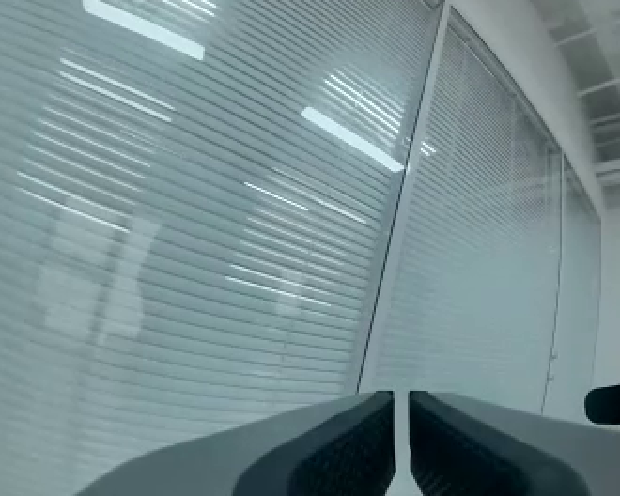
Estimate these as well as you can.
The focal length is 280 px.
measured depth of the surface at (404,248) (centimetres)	63.8
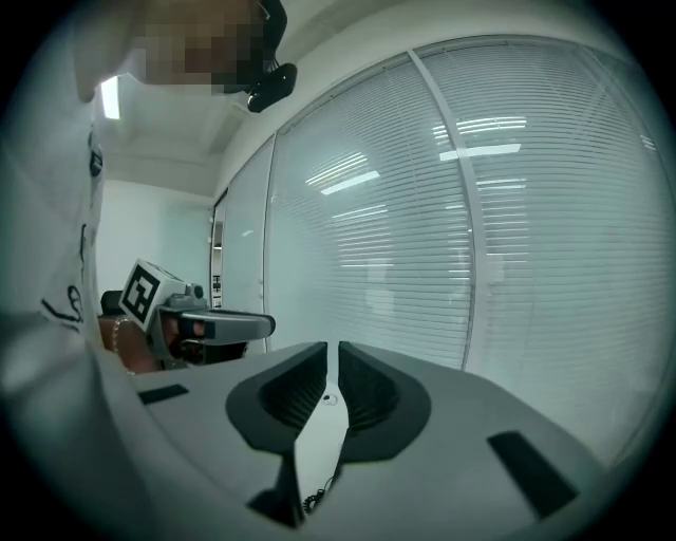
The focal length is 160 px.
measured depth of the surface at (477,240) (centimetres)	34.4
